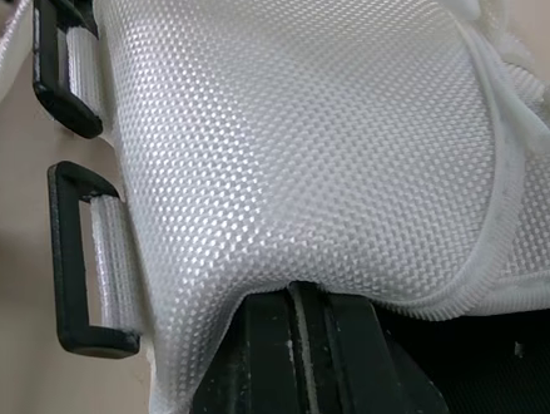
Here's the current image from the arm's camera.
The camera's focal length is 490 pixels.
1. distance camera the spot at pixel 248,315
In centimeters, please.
6.5 cm, roughly.
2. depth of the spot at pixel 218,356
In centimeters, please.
I'd estimate 6.3 cm.
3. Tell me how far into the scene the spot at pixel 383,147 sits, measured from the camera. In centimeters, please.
Its depth is about 8.6 cm.
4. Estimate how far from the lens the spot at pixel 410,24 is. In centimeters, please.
Estimated at 11.1 cm.
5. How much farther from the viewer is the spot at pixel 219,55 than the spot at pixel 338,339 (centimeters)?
Around 3.1 cm deeper.
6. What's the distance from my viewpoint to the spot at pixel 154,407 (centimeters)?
That's 7.4 cm.
